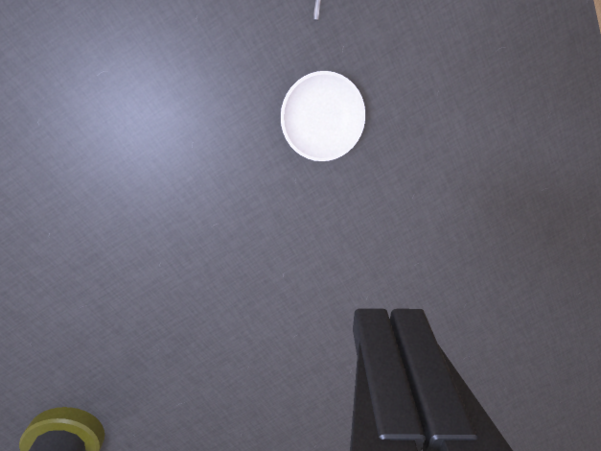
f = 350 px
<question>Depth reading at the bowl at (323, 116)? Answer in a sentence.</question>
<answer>Seen from the camera, the bowl at (323, 116) lies at a depth of 14.1 inches.</answer>
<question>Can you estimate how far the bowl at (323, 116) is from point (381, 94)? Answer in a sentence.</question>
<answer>The 3D distance between point (381, 94) and the bowl at (323, 116) comes to 2.6 inches.</answer>
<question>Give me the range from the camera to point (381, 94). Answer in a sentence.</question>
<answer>The z-distance from the camera to point (381, 94) is 14.3 inches.</answer>
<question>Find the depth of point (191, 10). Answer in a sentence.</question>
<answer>In this image, the depth of point (191, 10) is roughly 12.4 inches.</answer>
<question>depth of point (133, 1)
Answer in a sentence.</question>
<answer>From where the picture was taken, point (133, 1) is about 12.1 inches away.</answer>
